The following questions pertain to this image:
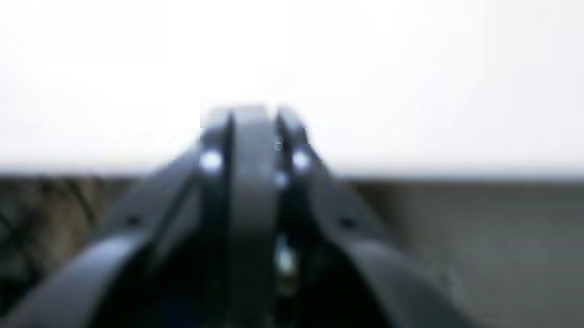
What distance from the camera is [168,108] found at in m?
0.156

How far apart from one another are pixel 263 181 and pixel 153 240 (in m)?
0.026

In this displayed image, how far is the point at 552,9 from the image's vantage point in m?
0.181

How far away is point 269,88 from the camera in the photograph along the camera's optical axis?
162 millimetres

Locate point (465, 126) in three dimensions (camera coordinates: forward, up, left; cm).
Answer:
(17.3, 1.2, -5.3)

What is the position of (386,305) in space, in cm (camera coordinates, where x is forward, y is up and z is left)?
(6.9, -1.8, -1.2)

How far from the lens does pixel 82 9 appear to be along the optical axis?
6.02 inches

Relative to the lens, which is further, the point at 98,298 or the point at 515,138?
the point at 515,138

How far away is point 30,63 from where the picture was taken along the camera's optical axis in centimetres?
14.9

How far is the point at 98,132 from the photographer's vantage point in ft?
0.501

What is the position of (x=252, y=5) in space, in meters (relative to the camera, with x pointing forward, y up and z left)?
(0.162, 0.048, 0.012)

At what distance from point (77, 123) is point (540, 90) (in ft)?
0.472

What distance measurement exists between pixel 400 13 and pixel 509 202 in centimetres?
75.3

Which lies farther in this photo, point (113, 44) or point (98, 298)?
point (113, 44)

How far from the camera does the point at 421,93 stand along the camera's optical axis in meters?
0.171

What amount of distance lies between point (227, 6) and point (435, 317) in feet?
0.393

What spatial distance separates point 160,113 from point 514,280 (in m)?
0.810

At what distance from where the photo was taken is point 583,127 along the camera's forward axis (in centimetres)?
18.0

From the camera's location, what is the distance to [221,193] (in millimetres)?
97
